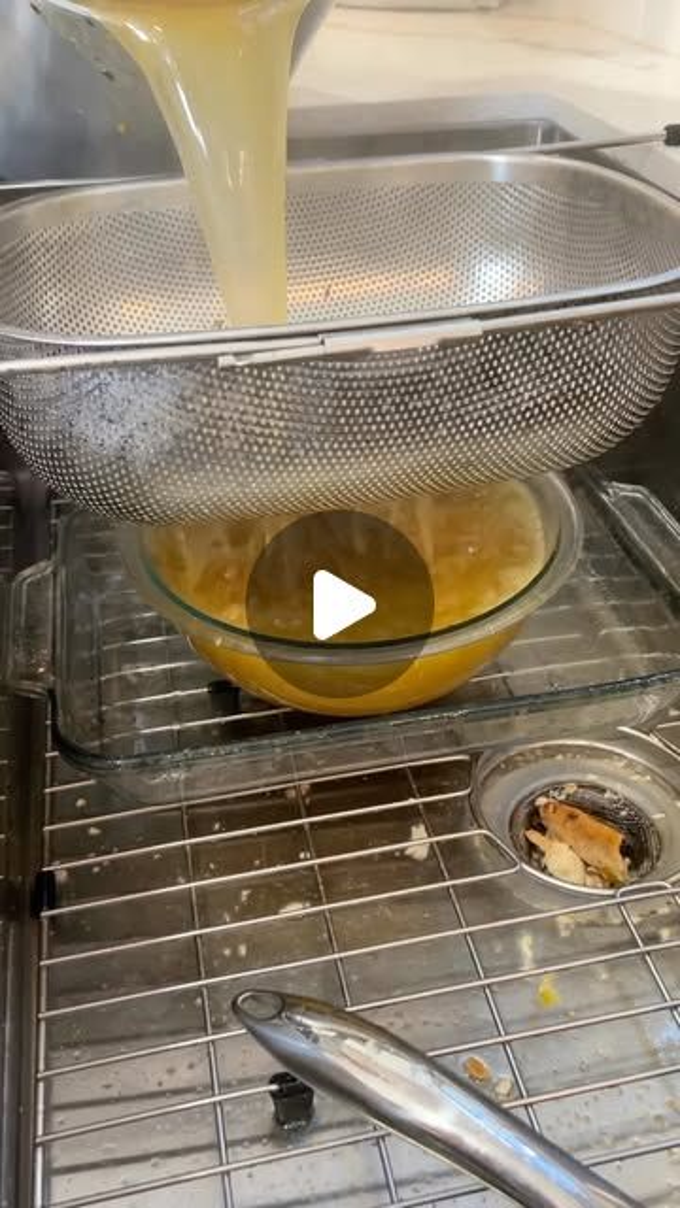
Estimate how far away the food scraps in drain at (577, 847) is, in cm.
50.8
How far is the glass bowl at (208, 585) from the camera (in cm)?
50.9
